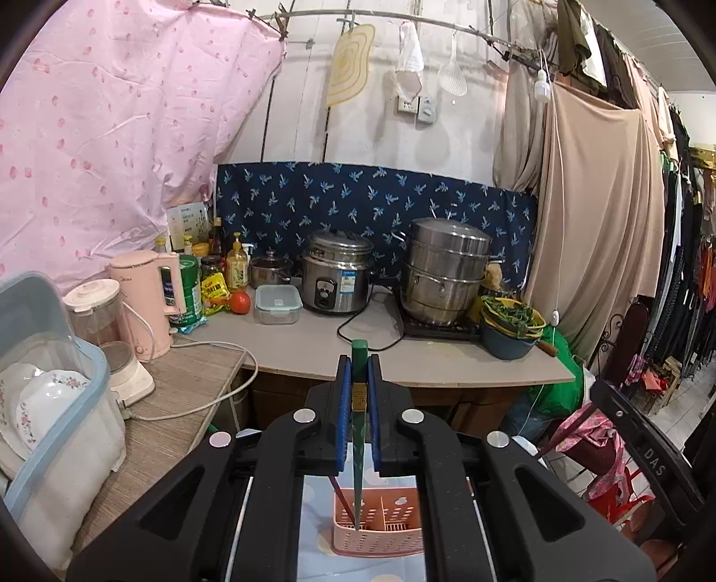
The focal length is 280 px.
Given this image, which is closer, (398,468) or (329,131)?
(398,468)

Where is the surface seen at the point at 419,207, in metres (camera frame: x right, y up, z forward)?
(0.256, 0.345, 1.099)

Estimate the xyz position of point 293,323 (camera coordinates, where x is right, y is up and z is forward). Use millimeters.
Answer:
(-213, -106, 872)

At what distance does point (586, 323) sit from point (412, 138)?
1.30 meters

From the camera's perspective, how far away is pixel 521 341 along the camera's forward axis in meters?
0.75

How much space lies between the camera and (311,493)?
0.38 m

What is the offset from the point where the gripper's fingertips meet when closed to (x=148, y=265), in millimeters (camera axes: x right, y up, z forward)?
(-475, 90, 356)

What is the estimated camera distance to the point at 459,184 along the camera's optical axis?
1062mm

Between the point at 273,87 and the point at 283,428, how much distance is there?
1392 mm

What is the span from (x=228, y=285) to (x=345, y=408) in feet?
3.37

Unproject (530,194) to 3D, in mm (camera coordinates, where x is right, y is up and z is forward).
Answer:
(814, 452, 1066)

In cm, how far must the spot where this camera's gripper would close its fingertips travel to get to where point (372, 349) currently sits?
67.8

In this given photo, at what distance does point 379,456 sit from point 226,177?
1.26 meters

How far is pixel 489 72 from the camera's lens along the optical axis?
3.125 feet

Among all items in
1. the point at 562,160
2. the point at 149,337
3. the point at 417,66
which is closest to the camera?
the point at 149,337

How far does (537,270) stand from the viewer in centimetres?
105.2

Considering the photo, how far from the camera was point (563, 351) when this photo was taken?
0.98 meters

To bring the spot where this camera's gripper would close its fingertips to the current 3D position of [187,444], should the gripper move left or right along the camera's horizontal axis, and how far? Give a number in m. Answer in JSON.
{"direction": "left", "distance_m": 0.301}

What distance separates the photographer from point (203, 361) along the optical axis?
578 millimetres

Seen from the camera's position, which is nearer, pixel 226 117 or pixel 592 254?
pixel 226 117

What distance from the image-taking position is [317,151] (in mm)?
1113

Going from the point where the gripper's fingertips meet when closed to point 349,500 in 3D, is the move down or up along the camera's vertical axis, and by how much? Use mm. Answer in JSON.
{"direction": "down", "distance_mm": 232}

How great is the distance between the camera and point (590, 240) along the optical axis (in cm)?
94.4

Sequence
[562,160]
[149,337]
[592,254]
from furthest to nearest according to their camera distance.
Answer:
[592,254] > [562,160] > [149,337]

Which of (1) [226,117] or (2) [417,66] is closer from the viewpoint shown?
(2) [417,66]

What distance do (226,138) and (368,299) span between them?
925mm

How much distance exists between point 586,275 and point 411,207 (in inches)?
37.37
